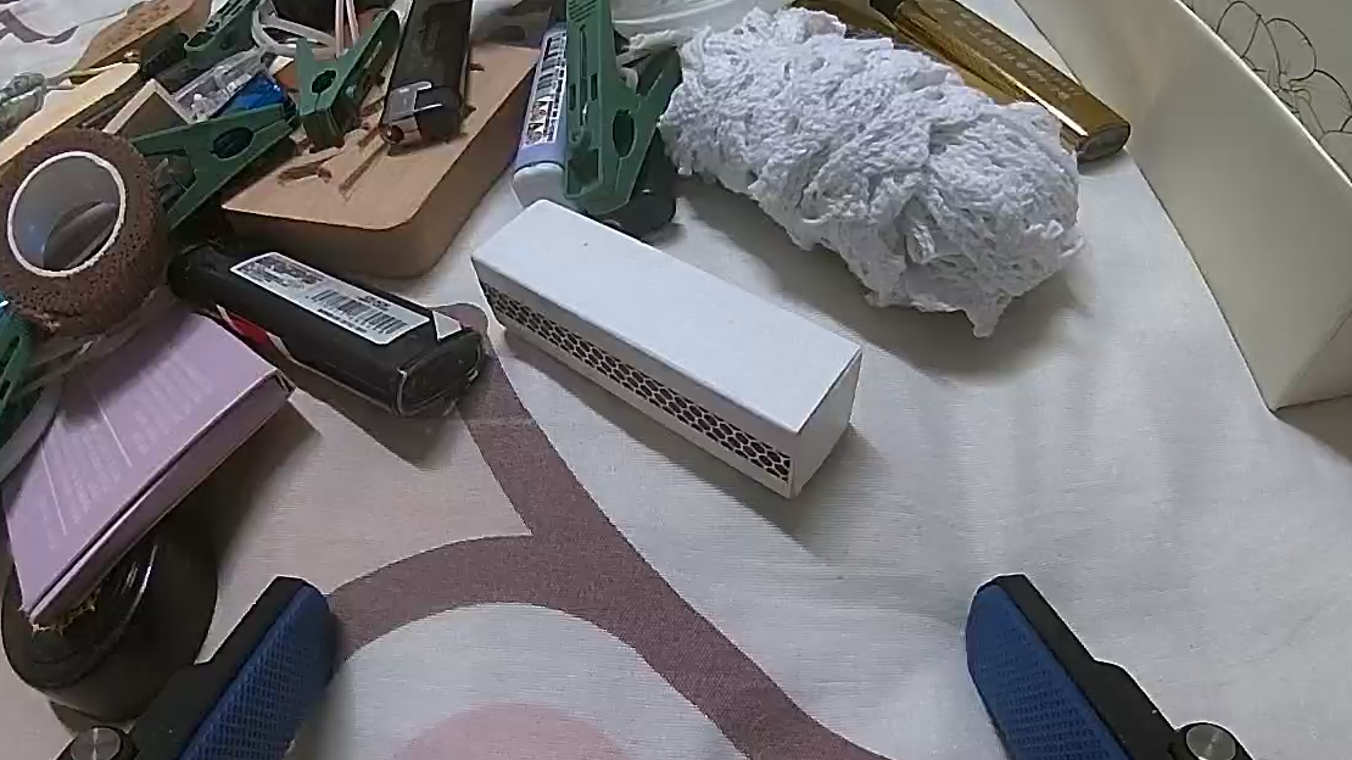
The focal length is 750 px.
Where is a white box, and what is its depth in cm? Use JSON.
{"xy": [750, 380], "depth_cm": 10.3}
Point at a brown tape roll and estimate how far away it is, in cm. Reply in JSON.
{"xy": [73, 232], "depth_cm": 12.3}
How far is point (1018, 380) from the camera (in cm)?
11.9
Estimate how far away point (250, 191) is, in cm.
15.8
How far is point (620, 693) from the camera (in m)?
0.10
